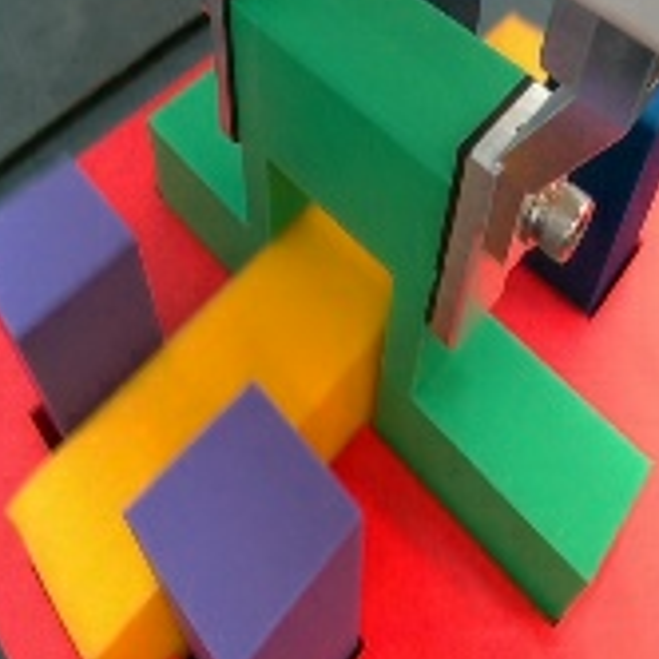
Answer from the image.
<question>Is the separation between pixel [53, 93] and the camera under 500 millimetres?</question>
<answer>Yes</answer>
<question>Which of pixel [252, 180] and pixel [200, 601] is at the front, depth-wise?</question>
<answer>Pixel [200, 601]</answer>
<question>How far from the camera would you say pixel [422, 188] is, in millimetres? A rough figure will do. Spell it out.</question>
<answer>One hundred seventeen millimetres</answer>
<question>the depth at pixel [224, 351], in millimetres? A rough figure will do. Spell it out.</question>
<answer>One hundred fifty-seven millimetres</answer>
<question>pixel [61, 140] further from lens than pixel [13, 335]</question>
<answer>Yes</answer>
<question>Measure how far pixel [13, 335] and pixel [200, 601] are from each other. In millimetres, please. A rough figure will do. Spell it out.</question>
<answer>Sixty millimetres</answer>
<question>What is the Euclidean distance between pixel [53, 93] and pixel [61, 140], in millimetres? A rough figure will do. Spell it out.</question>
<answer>Eighteen millimetres</answer>
